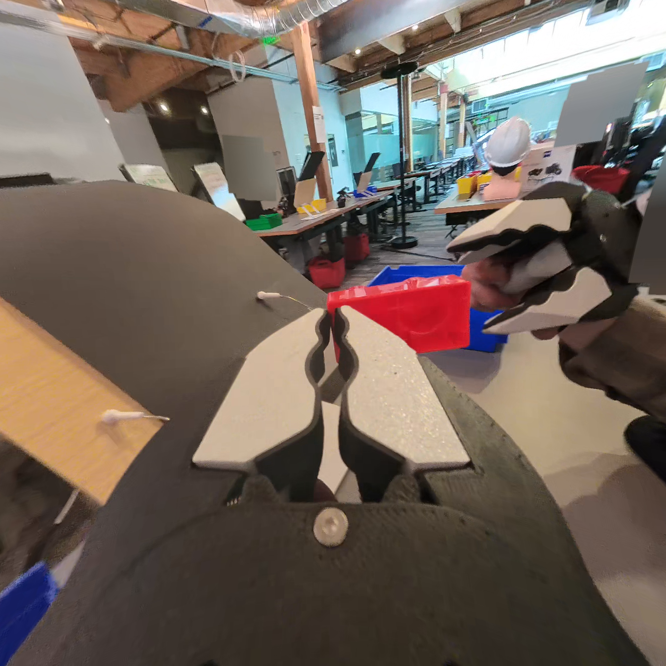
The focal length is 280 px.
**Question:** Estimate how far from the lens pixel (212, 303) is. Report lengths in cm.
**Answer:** 30.8

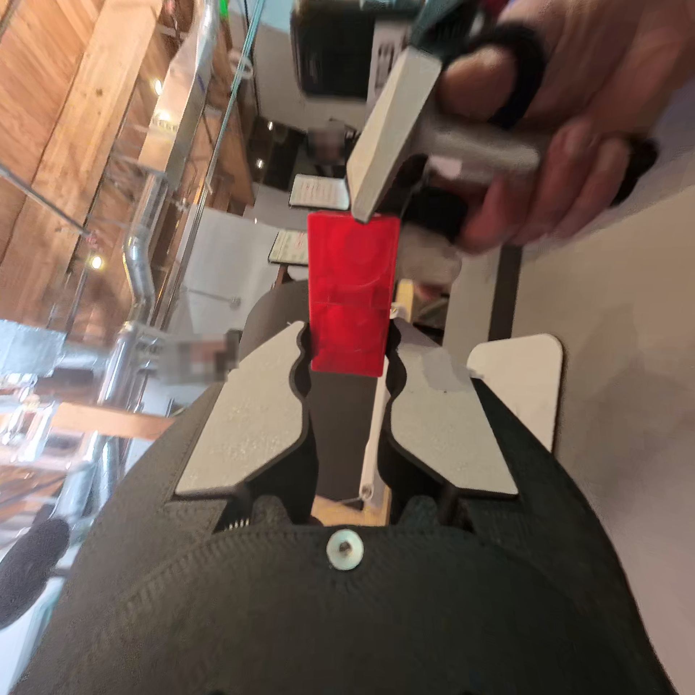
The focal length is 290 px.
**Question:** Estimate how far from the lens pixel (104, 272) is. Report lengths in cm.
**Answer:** 351.7

